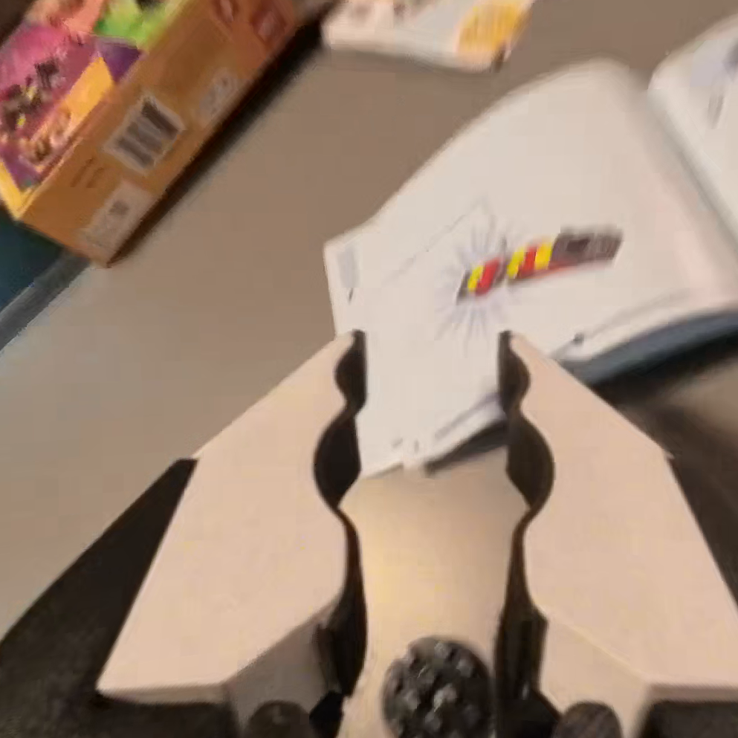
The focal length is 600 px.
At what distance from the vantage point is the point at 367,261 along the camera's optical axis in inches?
9.38

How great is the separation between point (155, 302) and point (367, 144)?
0.399 ft

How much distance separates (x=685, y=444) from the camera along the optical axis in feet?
0.517

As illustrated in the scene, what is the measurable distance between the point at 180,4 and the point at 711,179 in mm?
235

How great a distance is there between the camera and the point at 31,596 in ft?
0.830

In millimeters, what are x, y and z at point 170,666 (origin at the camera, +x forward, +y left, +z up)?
(66, 21, -32)

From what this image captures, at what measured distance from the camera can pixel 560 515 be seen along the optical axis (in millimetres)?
80

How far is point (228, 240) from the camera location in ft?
0.946

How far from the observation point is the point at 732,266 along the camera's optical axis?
159mm

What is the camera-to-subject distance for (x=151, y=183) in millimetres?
314

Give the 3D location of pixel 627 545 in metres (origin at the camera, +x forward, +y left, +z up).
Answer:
(0.075, -0.035, -0.024)

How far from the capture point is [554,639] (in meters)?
0.066

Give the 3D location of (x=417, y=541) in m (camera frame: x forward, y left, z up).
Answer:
(0.185, -0.016, -0.055)

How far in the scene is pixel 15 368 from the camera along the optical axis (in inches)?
12.81
